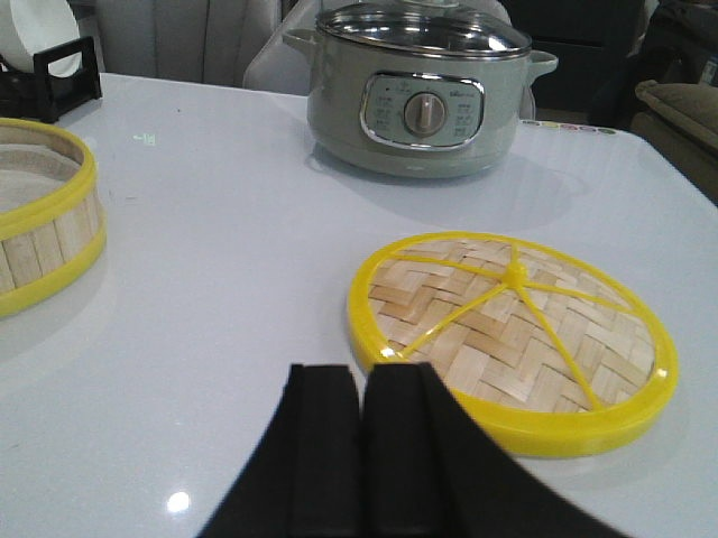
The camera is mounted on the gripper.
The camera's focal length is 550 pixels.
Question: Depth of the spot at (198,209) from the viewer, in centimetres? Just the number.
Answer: 51.3

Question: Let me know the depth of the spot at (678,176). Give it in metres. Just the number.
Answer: 0.698

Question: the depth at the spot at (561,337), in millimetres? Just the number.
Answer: 344

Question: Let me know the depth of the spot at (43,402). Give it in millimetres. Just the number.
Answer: 308

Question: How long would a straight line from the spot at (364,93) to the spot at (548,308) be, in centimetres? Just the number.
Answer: 29.3

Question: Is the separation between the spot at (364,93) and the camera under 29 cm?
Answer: no

